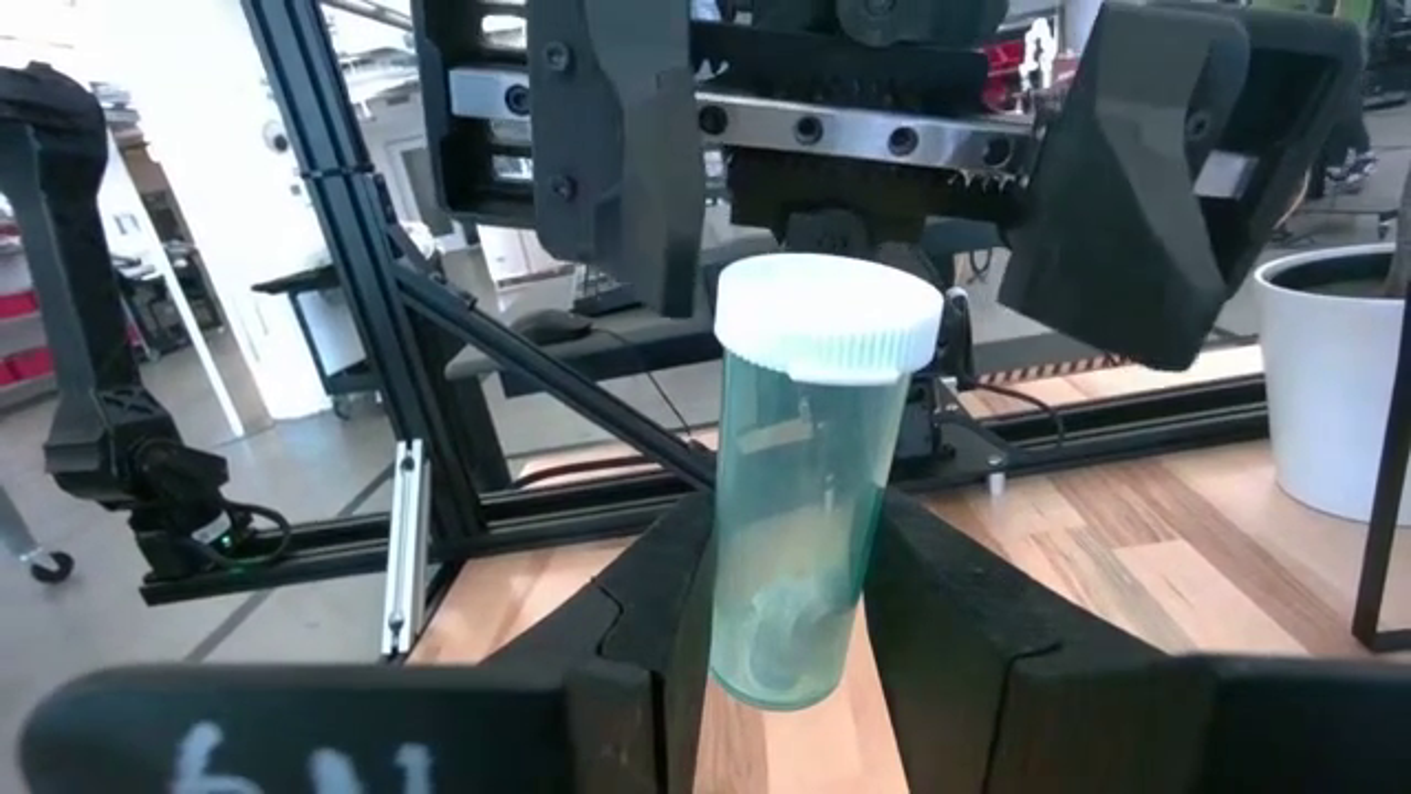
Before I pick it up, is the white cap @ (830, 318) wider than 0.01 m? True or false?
True
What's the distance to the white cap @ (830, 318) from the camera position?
Around 80 mm
